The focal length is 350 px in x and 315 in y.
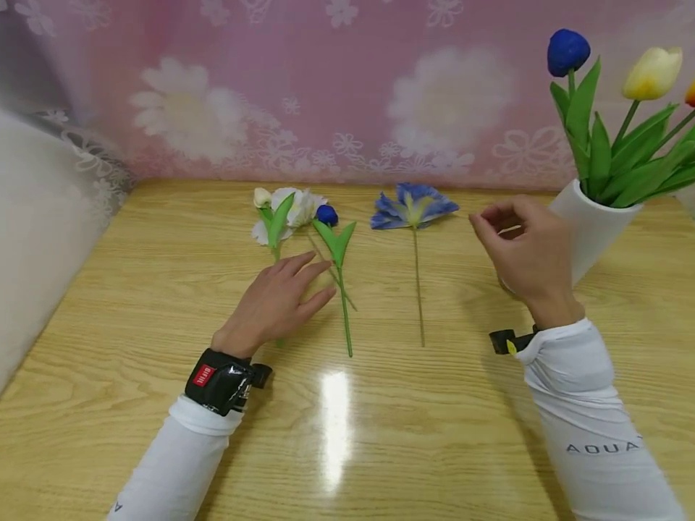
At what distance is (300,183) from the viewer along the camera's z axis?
656 mm

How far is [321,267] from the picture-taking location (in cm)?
44.5

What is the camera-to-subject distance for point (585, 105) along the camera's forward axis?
0.326m

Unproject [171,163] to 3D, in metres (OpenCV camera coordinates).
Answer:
(-0.327, -0.199, 0.645)

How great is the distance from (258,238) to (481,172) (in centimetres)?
39.3

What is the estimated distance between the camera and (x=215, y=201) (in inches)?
25.34

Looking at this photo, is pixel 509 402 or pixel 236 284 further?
pixel 236 284

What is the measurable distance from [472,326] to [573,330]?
17.5cm

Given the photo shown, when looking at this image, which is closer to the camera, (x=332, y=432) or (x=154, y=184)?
(x=332, y=432)

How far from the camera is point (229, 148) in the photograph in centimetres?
58.7

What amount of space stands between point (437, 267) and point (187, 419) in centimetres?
39.5

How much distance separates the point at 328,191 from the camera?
65.0 centimetres

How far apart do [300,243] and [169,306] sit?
0.727ft

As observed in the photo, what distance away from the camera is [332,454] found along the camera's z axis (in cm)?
38.9

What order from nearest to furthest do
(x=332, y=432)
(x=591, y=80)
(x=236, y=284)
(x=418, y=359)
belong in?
(x=591, y=80), (x=332, y=432), (x=418, y=359), (x=236, y=284)

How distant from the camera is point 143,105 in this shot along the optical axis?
52.5 cm

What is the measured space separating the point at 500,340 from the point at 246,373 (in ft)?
0.884

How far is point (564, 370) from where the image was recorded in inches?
11.73

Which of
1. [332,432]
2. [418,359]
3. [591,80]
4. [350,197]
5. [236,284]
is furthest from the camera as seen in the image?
[350,197]

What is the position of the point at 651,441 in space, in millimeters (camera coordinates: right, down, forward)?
(348, 230, 399)

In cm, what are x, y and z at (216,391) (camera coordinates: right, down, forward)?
(-12.7, 14.1, 33.8)

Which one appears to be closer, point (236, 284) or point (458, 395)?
point (458, 395)

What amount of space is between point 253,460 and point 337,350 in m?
0.165
